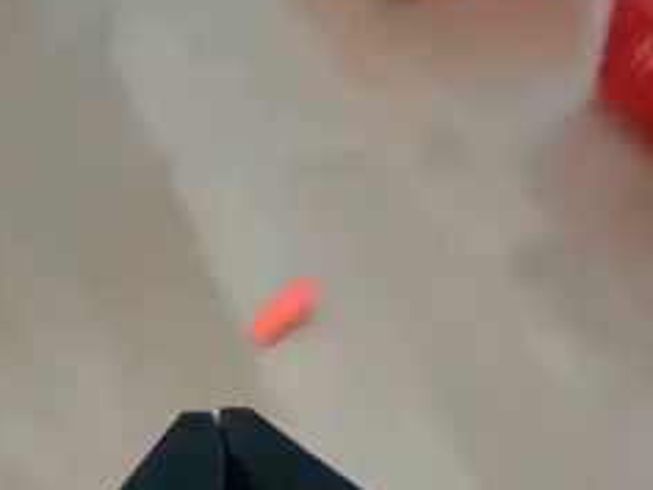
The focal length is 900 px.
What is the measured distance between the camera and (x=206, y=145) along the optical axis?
36.9cm

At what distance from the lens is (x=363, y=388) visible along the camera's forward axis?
30.2cm

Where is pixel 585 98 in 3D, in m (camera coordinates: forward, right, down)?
(0.436, 0.110, -0.064)

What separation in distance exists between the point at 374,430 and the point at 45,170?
0.160 meters

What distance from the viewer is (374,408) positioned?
0.297 m

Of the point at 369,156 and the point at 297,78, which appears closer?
the point at 369,156

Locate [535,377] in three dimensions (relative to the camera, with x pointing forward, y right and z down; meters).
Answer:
(0.320, 0.067, 0.045)

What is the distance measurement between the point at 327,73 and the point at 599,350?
0.167 meters

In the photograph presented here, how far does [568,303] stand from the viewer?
347 millimetres

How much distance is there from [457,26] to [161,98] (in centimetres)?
15.6

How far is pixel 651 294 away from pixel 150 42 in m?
0.231

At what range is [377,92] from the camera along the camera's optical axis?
1.352ft

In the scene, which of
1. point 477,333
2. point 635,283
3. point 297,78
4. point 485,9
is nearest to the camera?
point 477,333

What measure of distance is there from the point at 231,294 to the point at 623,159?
7.39 inches

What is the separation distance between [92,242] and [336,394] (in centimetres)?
10.3

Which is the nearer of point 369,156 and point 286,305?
point 286,305

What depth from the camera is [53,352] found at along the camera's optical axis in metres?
0.285

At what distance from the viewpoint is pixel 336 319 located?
12.57 inches

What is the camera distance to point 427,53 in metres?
0.440

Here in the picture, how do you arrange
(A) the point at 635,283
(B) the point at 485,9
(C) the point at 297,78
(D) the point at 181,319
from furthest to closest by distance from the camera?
(B) the point at 485,9 > (C) the point at 297,78 > (A) the point at 635,283 > (D) the point at 181,319

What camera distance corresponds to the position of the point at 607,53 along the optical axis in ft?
1.376

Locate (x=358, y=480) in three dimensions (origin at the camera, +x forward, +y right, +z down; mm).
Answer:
(278, 9, 72)

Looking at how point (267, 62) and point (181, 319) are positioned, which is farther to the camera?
point (267, 62)
